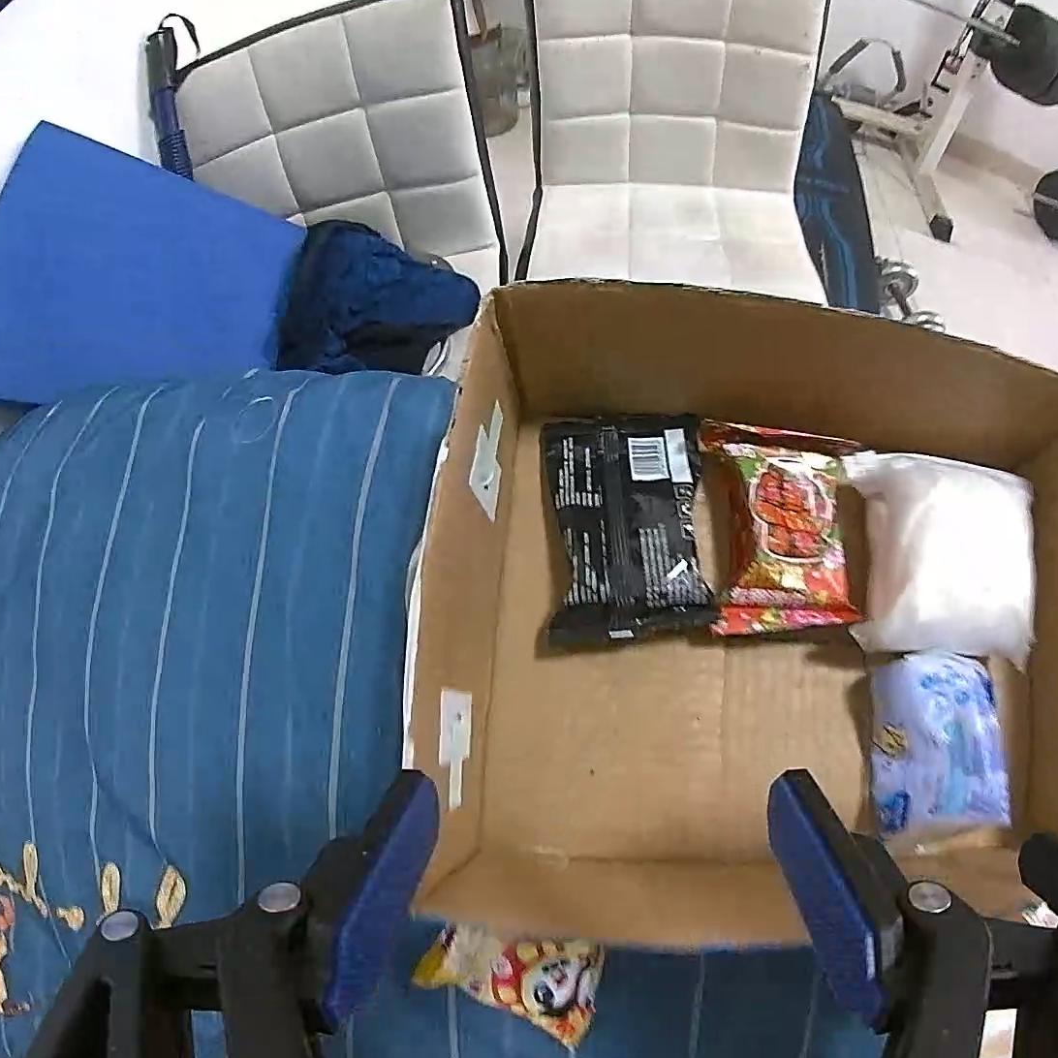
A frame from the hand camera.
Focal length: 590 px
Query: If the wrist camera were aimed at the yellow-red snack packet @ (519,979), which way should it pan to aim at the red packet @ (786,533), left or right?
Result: right
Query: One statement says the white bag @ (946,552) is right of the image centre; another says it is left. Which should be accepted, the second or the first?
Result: the first
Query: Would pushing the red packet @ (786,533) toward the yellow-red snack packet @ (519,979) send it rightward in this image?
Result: no
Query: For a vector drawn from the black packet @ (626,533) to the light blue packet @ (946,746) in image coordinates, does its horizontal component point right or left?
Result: right
